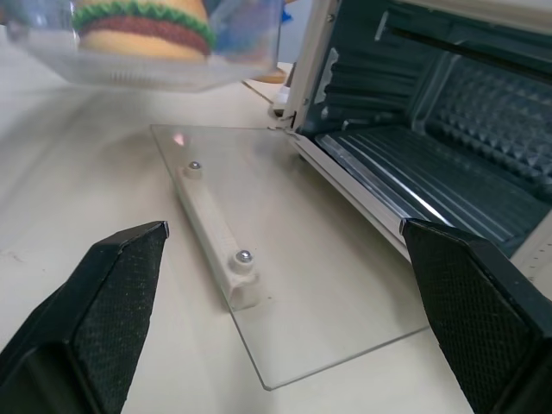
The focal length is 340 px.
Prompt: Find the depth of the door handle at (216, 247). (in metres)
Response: 0.215 m

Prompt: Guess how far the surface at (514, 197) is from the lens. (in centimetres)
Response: 34.8 cm

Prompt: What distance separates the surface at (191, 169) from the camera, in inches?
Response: 10.4 in

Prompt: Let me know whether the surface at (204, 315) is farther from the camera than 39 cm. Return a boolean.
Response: False

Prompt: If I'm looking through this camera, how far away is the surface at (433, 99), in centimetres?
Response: 44.7 cm

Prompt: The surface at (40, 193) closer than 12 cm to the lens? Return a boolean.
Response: False

